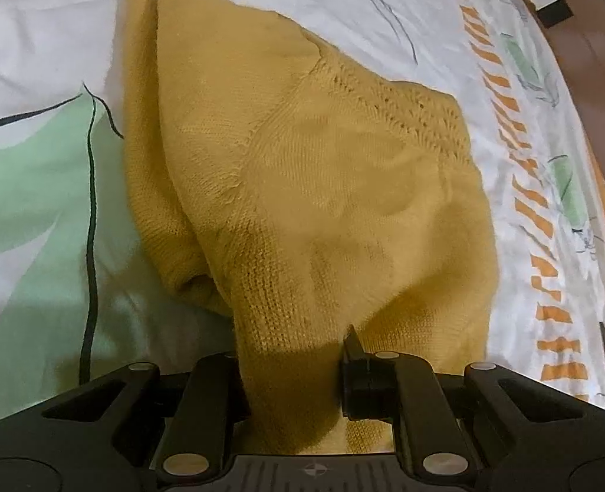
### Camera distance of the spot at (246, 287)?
I'd say 12.1 cm.

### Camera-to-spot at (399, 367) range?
It's 10.1 cm away.

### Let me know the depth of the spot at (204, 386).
About 8.8 cm.

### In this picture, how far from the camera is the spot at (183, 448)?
Looks like 6.7 cm.

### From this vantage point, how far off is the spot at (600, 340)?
The spot at (600, 340) sits about 44.2 cm away.

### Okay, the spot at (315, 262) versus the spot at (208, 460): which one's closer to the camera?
Should be the spot at (208, 460).

